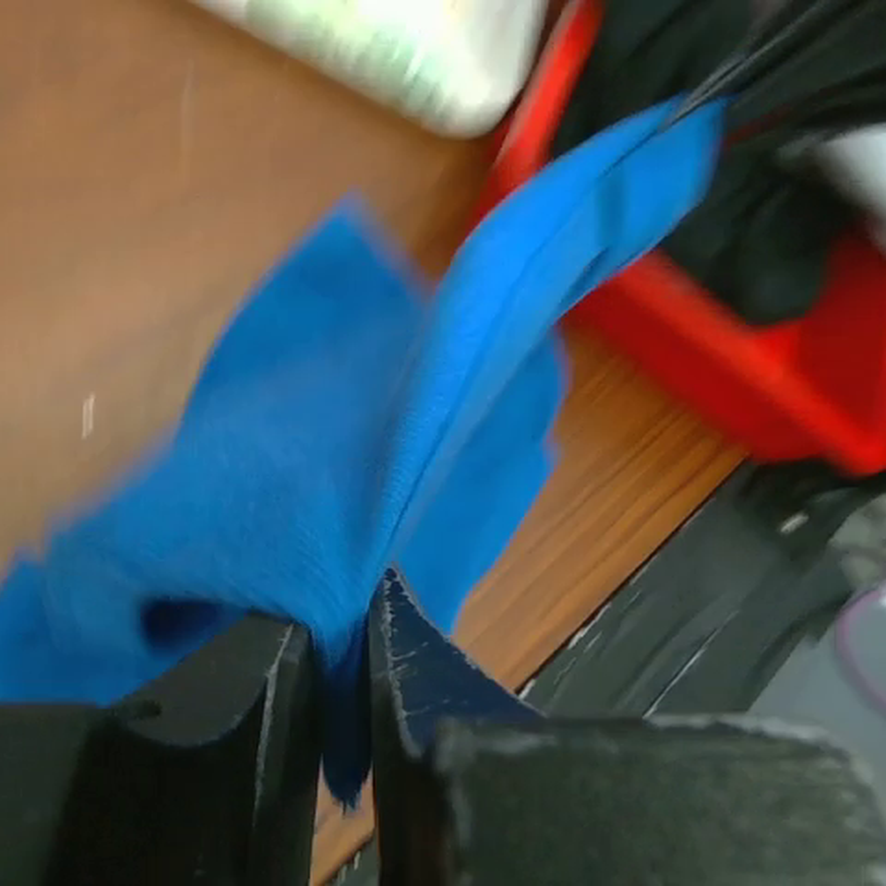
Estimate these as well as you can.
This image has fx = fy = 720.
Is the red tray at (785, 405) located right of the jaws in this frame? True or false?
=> true
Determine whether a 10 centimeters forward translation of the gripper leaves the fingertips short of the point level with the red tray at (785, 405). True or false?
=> true
